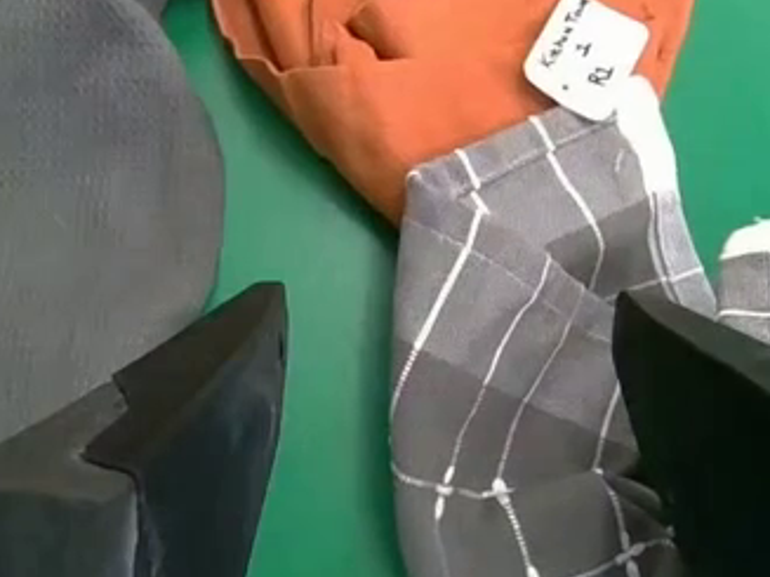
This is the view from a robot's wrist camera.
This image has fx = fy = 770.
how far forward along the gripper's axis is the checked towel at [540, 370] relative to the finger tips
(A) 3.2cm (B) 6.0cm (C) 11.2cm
(C) 11.2cm
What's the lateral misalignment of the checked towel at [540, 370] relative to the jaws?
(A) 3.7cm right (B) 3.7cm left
(A) 3.7cm right
